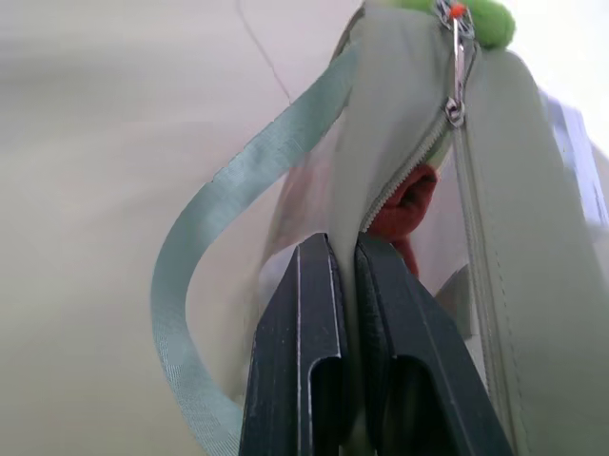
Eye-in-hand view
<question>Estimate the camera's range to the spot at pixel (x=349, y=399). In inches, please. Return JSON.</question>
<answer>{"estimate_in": 2.5}</answer>
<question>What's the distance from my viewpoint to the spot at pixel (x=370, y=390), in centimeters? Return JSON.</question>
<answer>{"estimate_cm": 6.3}</answer>
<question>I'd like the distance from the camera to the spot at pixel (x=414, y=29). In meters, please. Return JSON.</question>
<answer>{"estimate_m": 0.114}</answer>
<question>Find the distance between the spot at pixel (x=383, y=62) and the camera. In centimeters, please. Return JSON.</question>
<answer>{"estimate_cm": 10.7}</answer>
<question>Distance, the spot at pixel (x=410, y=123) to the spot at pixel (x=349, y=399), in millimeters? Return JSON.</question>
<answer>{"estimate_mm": 71}</answer>
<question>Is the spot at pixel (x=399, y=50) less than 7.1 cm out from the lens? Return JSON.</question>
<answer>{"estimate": false}</answer>
